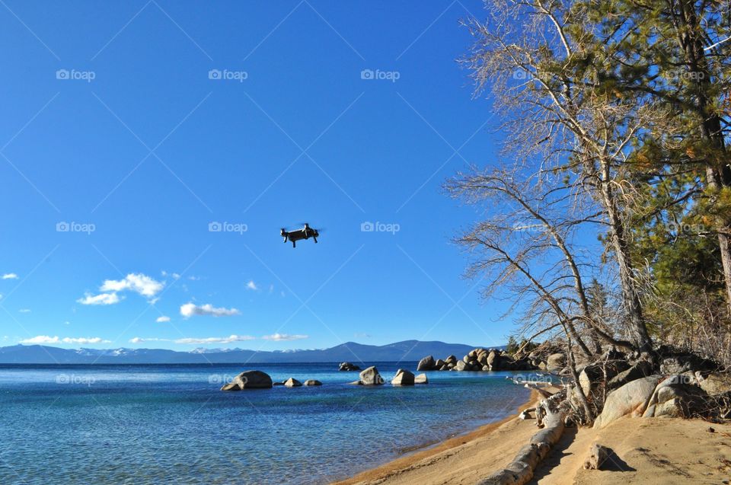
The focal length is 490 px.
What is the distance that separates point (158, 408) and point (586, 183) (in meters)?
33.8

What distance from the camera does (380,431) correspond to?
2217 cm

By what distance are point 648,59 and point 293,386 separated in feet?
180

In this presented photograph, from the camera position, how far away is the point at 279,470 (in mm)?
15180

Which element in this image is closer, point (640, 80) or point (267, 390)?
point (640, 80)

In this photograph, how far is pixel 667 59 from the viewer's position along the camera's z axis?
12172 mm

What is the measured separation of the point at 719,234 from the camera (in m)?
12.2

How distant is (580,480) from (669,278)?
435 inches

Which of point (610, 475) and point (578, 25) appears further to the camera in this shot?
point (578, 25)

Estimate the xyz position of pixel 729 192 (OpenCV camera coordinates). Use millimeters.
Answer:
(7456, -1031, 10117)

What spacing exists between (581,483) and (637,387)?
5405mm

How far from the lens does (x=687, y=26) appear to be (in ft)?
38.7

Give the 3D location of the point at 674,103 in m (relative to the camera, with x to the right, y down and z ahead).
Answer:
(7.90, -3.57, 12.62)

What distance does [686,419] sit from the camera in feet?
36.2

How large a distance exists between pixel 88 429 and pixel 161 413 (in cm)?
754

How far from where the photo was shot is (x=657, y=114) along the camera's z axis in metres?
12.6

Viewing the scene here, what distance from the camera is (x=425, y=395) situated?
137ft

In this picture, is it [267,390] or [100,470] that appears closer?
[100,470]

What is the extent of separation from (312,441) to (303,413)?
11076mm

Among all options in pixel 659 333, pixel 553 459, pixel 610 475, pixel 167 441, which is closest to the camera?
pixel 610 475

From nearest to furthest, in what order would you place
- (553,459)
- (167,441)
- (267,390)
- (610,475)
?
(610,475) < (553,459) < (167,441) < (267,390)

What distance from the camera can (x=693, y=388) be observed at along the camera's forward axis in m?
12.0

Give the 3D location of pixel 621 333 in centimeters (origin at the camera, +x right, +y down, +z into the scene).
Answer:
(795, 281, 1530)
